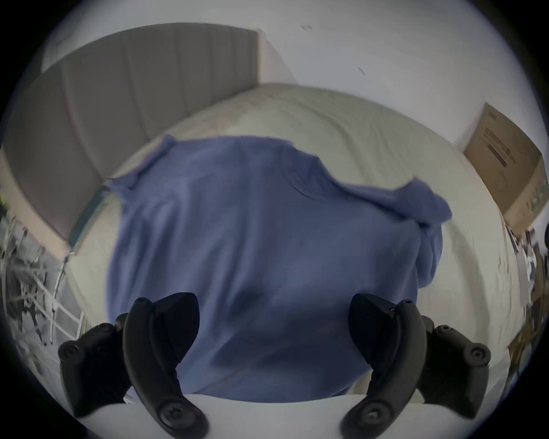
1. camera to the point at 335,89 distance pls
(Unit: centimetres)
69.7 cm.
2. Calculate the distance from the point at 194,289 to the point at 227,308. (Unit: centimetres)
3.3 cm.
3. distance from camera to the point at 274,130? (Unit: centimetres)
30.0 cm.
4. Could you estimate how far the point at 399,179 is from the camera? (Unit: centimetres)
22.7 cm.
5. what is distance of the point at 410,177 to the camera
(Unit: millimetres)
235 mm.
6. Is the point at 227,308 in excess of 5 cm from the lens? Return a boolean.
True
